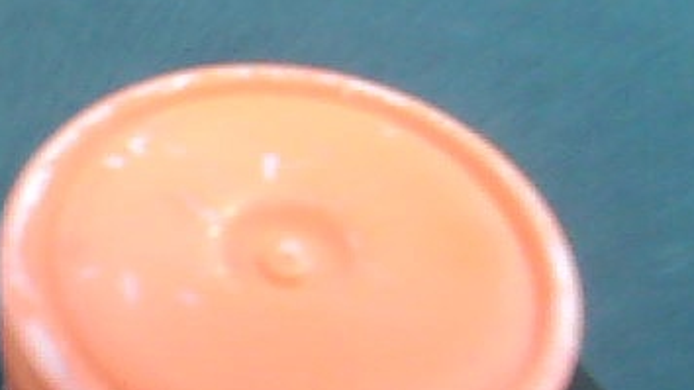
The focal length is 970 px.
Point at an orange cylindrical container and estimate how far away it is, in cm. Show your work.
Pixel: (291, 300)
Opposite edges: (0, 343), (577, 343)
Apparent size = 577 − 0 = 577 px
Actual size ≈ 4.3 cm
Distance from the camera = focal length × actual size ÷ apparent size = 970 × 4.3 ÷ 577 = 7.2 cm
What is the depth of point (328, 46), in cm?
27.7
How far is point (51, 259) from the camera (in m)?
0.076
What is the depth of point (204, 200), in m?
0.081
